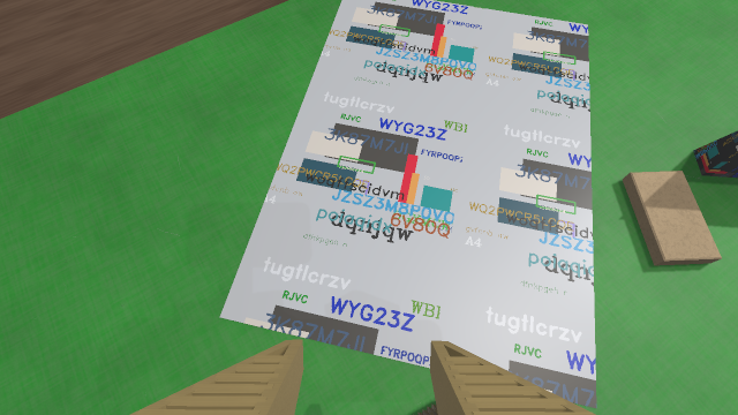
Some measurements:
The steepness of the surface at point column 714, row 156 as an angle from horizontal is 90 degrees.
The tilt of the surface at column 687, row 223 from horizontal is 0 degrees.
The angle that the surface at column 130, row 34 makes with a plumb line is 0 degrees.
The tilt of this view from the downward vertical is 26 degrees.
